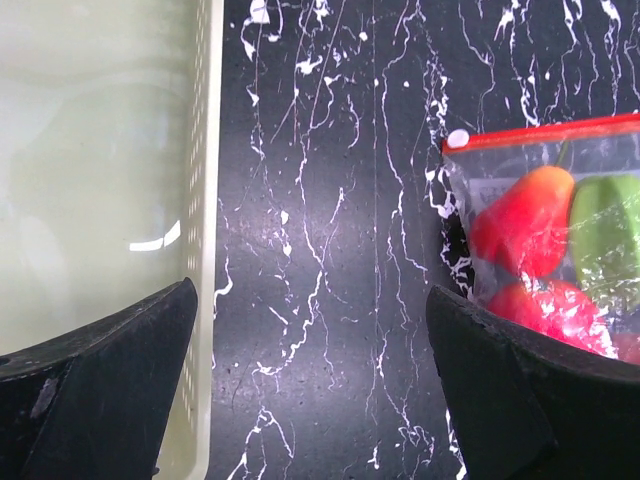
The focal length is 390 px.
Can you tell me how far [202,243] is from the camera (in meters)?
0.179

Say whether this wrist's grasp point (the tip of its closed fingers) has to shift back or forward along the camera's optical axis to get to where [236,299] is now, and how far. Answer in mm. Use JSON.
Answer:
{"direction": "forward", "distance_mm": 104}

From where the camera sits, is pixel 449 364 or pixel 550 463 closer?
pixel 550 463

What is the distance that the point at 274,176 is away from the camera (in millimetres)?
266

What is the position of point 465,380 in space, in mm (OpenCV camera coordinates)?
(42, 38, 108)

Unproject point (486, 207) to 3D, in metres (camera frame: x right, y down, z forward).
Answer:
(0.134, -0.027, 0.301)

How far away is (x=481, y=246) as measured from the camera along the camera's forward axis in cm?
30.0

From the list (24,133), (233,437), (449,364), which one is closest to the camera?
(449,364)

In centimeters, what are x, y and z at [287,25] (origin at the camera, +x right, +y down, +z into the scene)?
(-1.8, -15.3, 27.5)

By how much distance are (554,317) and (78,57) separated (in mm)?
348

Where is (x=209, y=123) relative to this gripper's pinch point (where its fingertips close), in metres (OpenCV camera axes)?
(-0.044, -0.071, 0.024)

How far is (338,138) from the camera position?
28.3cm

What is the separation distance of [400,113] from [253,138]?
0.388ft

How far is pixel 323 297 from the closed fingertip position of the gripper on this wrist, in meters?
0.125

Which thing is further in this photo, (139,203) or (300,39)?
(300,39)

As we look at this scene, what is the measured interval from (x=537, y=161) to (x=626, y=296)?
11.3 cm

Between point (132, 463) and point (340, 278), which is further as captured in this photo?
point (340, 278)

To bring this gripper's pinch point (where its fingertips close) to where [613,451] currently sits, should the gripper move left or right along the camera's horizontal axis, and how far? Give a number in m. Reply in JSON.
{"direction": "right", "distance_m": 0.047}

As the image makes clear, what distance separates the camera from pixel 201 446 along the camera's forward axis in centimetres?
16.3

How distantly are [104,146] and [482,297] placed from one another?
0.288 meters

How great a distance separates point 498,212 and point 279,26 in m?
0.207

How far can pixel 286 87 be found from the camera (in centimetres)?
27.2

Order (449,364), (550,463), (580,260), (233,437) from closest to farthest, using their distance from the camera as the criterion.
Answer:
1. (550,463)
2. (449,364)
3. (233,437)
4. (580,260)

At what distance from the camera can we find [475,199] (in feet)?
1.017

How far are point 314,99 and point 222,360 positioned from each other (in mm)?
188

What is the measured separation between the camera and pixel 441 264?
30.7 cm

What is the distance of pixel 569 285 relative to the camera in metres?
0.272
